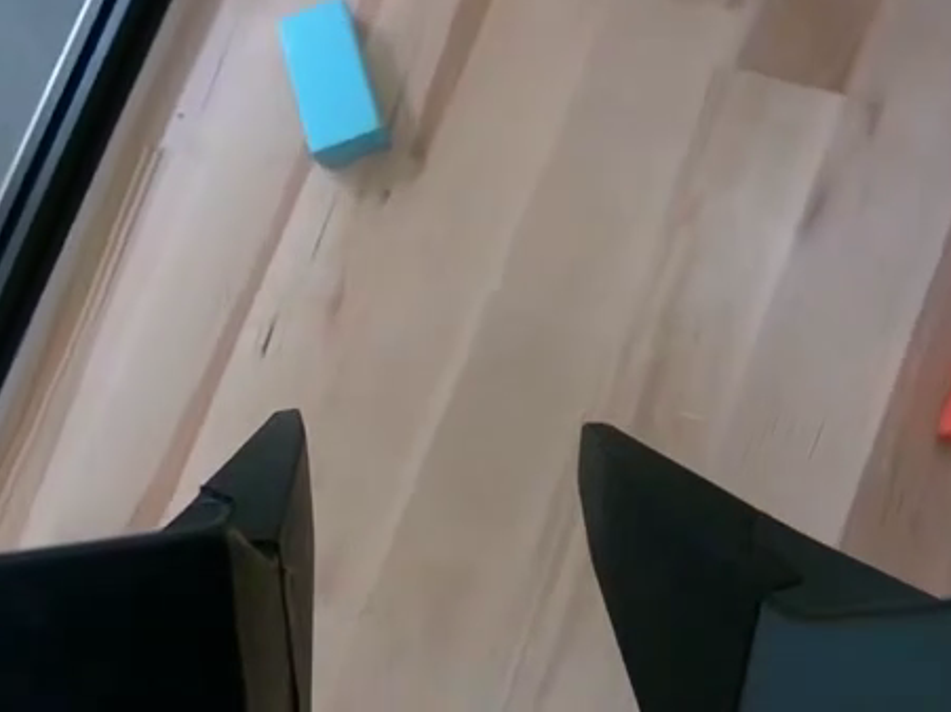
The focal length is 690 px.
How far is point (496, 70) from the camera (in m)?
0.260
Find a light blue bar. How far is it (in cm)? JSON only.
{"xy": [323, 60], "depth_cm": 26.2}
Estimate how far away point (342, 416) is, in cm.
25.1
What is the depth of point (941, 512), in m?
0.205
